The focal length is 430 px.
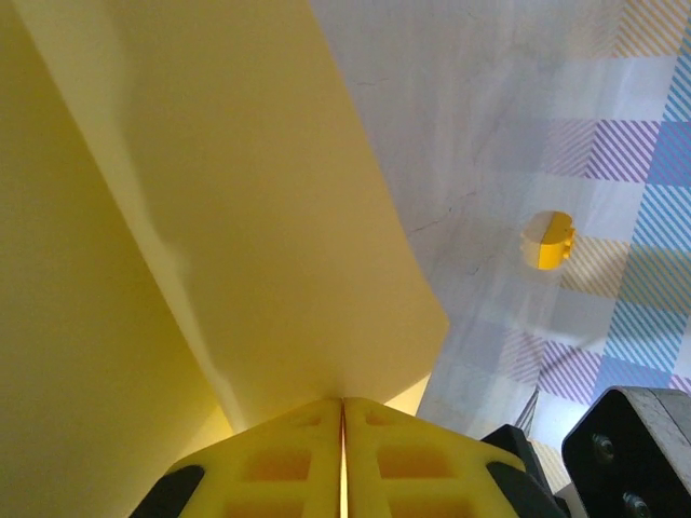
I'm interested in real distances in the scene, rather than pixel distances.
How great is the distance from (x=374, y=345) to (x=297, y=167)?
0.05 m

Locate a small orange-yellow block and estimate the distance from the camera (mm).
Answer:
(549, 240), 419 mm

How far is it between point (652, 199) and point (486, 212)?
51.5cm

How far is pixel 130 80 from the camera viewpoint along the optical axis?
2.79 inches

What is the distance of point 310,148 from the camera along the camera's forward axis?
0.333 ft

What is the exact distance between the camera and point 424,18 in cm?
13.9

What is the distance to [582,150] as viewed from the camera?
0.53 meters

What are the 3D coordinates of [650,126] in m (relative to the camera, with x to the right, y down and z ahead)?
(0.444, -0.191, 0.598)

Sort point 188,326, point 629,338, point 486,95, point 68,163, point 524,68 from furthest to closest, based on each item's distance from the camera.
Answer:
1. point 629,338
2. point 524,68
3. point 486,95
4. point 188,326
5. point 68,163

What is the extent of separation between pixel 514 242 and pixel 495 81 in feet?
0.47

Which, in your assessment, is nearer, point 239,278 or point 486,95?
point 239,278

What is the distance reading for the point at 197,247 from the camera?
86 millimetres

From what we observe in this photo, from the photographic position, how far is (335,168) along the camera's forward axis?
106 mm

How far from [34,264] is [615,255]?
2.402 ft

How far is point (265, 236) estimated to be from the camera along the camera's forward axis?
9.6 cm

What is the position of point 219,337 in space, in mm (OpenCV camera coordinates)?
(-26, 17, 94)

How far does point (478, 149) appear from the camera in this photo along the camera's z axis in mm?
210

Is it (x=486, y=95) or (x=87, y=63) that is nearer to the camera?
(x=87, y=63)
